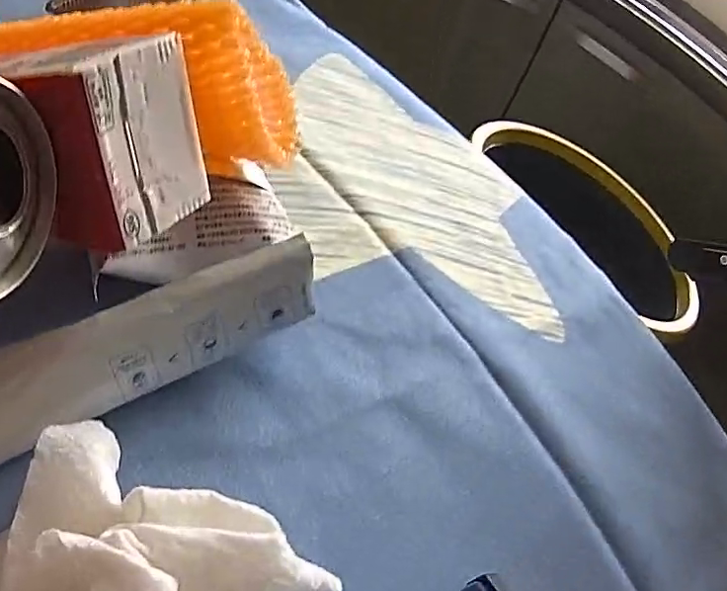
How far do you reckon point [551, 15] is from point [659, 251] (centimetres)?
40.8
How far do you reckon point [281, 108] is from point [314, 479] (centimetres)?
12.0
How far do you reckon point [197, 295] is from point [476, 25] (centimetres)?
81.7
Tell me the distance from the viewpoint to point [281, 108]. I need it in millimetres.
196
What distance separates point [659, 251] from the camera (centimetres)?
53.0
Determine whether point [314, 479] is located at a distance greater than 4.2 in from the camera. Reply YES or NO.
YES
